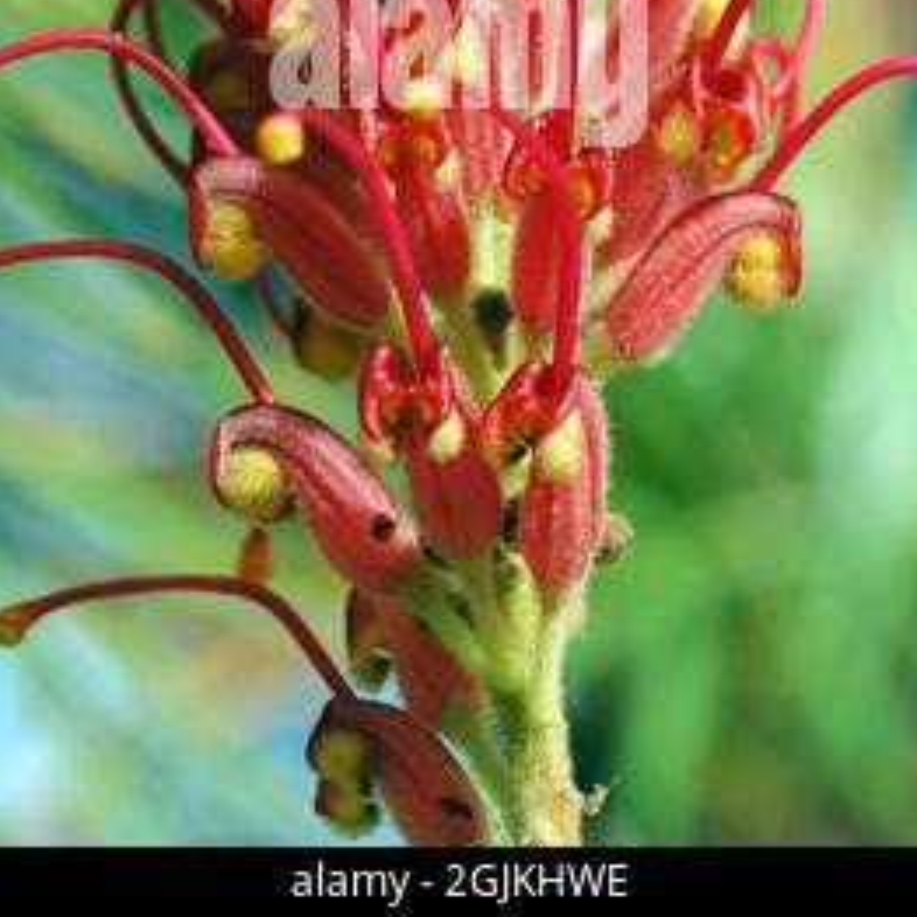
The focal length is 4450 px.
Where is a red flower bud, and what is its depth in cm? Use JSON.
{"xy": [453, 474], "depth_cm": 26.0}
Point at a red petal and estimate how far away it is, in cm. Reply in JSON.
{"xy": [568, 498], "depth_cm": 26.0}
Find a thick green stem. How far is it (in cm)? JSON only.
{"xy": [526, 705], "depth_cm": 26.3}
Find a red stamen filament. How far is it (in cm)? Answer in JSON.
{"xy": [194, 586], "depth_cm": 27.7}
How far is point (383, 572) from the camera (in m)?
0.27
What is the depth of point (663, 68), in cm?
27.0
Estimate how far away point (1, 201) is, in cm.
31.6
